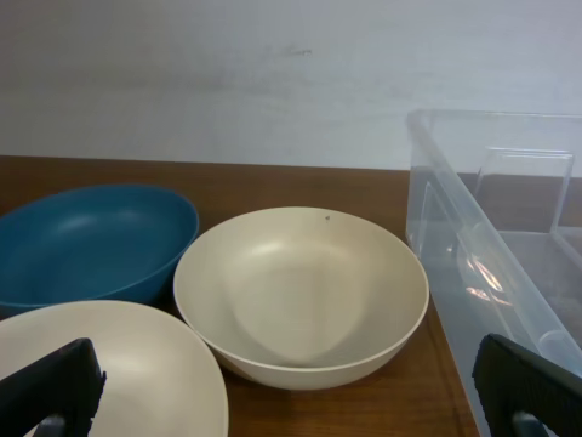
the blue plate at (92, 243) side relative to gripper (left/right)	left
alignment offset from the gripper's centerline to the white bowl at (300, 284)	right by 7 mm; down by 147 mm
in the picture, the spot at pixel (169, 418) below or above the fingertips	below
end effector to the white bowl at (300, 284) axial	237 mm
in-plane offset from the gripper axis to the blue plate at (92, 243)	left by 217 mm; down by 139 mm
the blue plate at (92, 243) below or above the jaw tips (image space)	above
